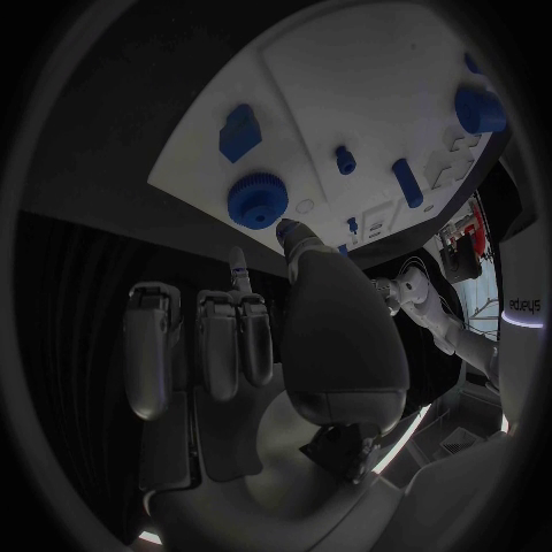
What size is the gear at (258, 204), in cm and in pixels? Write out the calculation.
Actual size ≈ 4.9 cm
Opposite edges: (258, 173), (258, 229)
Size in the image = 229 − 173 = 56 px
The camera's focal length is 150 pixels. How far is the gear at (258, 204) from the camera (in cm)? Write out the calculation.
Depth = focal length × actual size / size in the image = 150 × 4.9 / 56 = 13.1 cm
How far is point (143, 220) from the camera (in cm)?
13.7
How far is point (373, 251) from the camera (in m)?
0.43
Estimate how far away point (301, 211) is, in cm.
18.7
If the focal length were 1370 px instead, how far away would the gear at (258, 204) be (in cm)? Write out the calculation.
Depth = focal length × actual size / size in the image = 1370 × 4.9 / 56 = 119.9 cm
